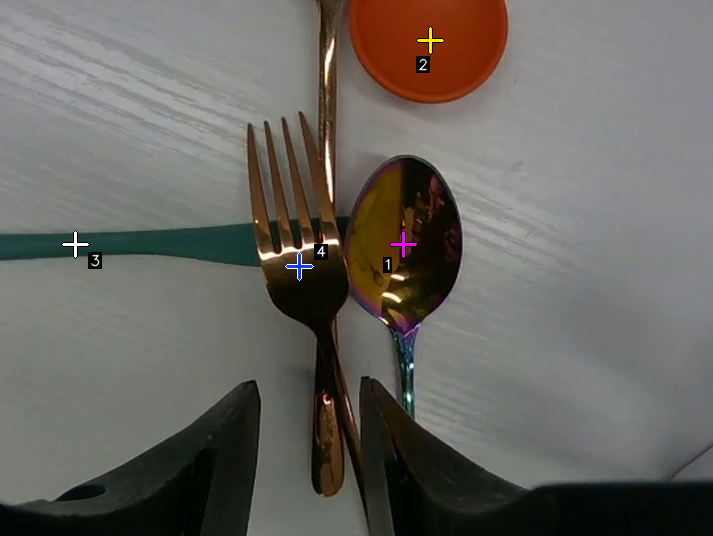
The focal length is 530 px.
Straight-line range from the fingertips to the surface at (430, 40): 3.9 in.
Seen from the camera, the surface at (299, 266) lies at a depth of 5.8 in.
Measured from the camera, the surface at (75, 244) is 6.3 in away.
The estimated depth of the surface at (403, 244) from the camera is 5.8 in.
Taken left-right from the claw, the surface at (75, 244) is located 2.8 in left.
